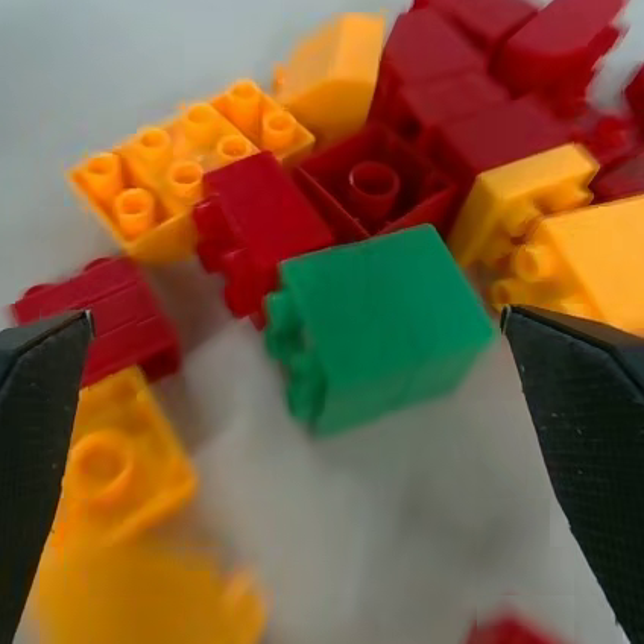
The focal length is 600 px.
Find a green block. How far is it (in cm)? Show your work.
Pixel: (378, 324)
Edge pixels: (277, 359), (471, 288)
Span in pixels = √((471 − 277)² + (359 − 288)²) = 207 px
Real span ≈ 4.6 cm
Distance = focal length × real span / span in pixels = 600 × 4.6 / 207 = 13.3 cm
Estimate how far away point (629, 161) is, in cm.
16.9
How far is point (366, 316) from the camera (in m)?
0.125
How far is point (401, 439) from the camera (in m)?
0.142
